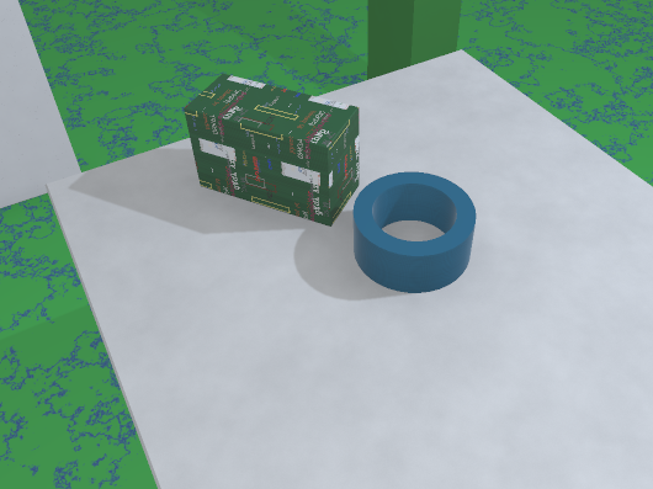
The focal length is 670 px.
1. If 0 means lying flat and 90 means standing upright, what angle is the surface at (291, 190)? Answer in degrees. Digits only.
90
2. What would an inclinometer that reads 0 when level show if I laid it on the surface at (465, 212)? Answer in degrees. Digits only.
0
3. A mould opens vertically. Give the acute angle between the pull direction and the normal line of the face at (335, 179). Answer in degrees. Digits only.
90
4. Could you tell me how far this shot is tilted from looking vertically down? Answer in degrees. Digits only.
44
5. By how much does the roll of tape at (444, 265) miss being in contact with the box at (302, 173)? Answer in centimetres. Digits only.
2.7
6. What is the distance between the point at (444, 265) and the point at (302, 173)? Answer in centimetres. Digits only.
15.7
